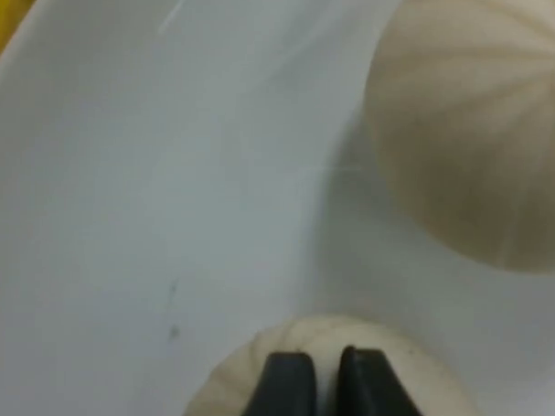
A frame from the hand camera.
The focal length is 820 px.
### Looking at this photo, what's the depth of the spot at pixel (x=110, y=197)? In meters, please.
0.150

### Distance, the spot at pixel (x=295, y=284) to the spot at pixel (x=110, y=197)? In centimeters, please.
3.7

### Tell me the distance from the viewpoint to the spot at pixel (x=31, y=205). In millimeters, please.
149

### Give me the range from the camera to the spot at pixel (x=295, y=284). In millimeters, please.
150

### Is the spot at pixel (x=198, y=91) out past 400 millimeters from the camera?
no

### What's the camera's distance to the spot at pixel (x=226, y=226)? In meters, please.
0.150

